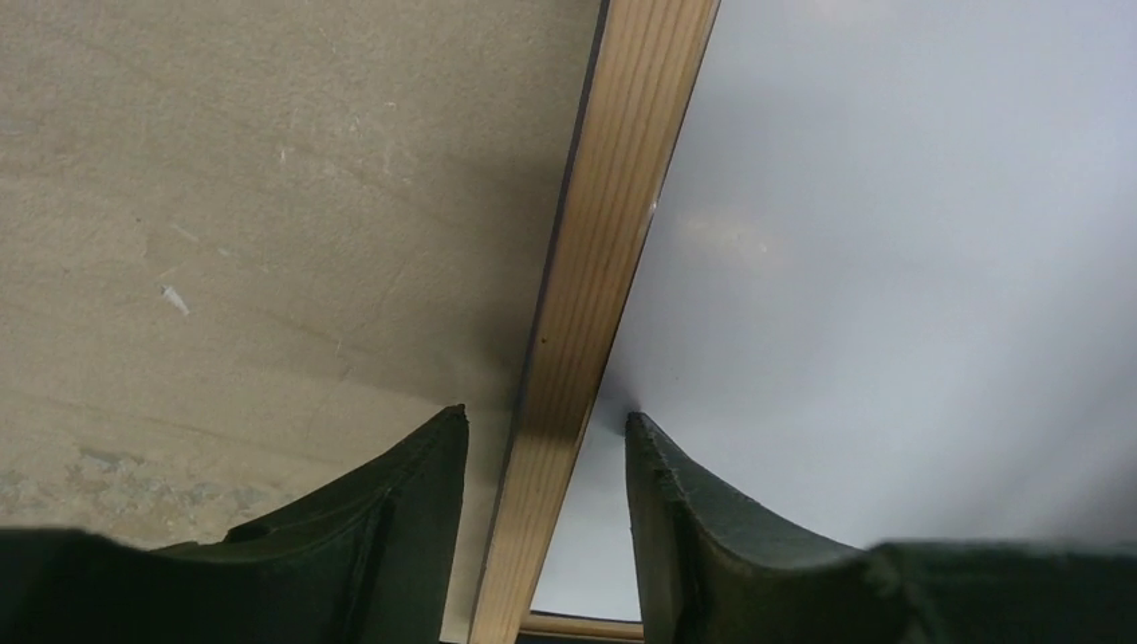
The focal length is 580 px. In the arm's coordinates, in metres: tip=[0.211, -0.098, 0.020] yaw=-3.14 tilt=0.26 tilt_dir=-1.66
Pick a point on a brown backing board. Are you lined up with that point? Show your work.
Brown backing board: pixel (657, 30)
Where the gripper would land: (546, 421)
Error right in the picture: about 0.021 m
Error up in the picture: about 0.090 m
Picture right, in the arm's axes = (cos(yaw), sin(yaw)) = (cos(-3.14), sin(-3.14)) = (-1.000, -0.002)
Picture up, in the arm's axes = (-sin(yaw), cos(yaw)) = (0.002, -1.000)
Move = error right * picture right + error up * picture up = 0.021 * (-1.000, -0.002) + 0.090 * (0.002, -1.000) = (-0.021, -0.090) m
Goal = tip + move = (0.211, -0.098) + (-0.021, -0.090) = (0.190, -0.188) m
Distance to move = sqrt((-0.021)^2 + (-0.090)^2) = 0.092 m
Lined up (within 0.02 m)? 0.092 >= 0.02, so no
